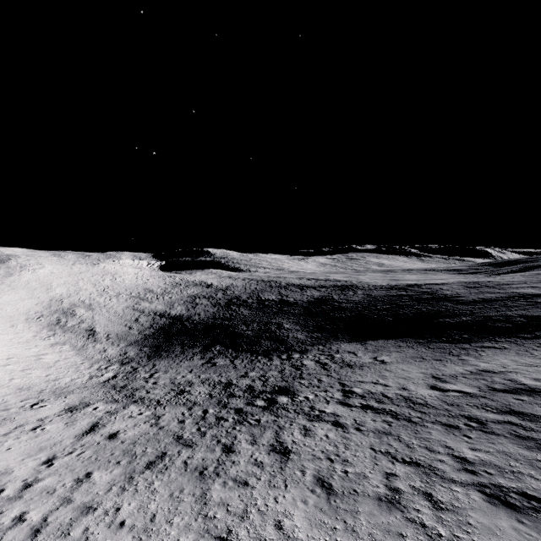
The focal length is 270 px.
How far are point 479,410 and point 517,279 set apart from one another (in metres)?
59.4

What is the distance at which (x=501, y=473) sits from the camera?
7230 millimetres

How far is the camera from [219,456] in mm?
10008

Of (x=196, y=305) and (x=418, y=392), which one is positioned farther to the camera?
(x=196, y=305)

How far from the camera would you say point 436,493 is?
677 cm

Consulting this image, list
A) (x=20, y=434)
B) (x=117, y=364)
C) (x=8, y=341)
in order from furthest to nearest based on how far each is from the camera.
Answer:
1. (x=8, y=341)
2. (x=117, y=364)
3. (x=20, y=434)

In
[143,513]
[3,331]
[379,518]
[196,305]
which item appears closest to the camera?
[379,518]

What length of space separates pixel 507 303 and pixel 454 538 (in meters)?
38.1

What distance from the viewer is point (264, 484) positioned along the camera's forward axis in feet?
25.8

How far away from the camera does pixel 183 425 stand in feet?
45.3

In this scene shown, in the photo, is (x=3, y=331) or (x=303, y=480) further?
(x=3, y=331)

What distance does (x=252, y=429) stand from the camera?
484 inches

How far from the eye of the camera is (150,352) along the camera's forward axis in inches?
1563

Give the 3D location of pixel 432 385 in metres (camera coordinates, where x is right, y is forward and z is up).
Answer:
(9.05, 15.12, -6.45)

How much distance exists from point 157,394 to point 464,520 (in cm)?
2064

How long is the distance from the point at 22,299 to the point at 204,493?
208 ft

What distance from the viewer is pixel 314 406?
1456cm

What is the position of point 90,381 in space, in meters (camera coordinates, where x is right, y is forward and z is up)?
(-18.44, 27.77, -11.41)

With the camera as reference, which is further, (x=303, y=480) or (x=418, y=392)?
(x=418, y=392)

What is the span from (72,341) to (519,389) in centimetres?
5302

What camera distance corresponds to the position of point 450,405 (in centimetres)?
1220

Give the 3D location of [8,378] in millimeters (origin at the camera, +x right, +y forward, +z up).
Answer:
(-25425, 26203, -10440)

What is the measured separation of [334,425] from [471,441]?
16.0ft
